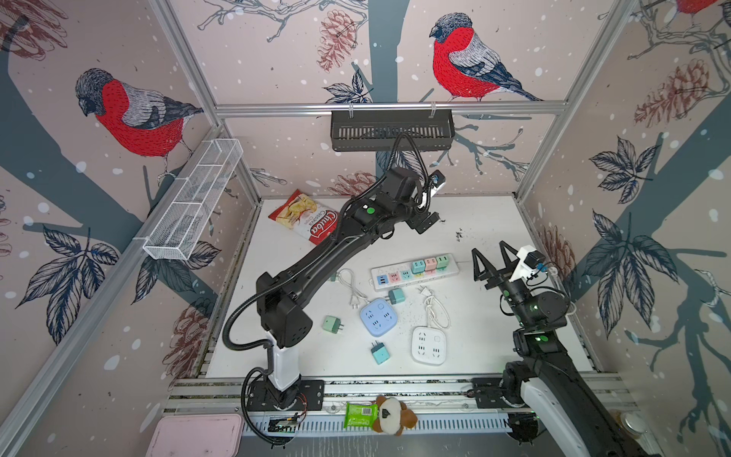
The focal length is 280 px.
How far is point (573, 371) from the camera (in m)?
0.539
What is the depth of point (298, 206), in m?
1.140
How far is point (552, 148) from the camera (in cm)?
104.9
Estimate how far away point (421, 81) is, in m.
0.908
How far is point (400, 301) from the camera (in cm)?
91.5
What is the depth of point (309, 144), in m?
1.089
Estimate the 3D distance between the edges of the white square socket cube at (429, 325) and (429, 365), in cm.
10.8
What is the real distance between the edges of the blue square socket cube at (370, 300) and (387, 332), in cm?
11.0
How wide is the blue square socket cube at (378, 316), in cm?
10.5
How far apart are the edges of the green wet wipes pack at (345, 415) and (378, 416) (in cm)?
8.5
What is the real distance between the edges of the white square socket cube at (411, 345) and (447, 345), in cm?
10.3
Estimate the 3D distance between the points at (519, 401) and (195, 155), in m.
1.137
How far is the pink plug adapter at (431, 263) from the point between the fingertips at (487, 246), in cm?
24.8
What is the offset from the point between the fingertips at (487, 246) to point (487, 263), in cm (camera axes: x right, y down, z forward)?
-2.8, 3.4, -6.9
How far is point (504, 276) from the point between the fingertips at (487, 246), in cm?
10.4
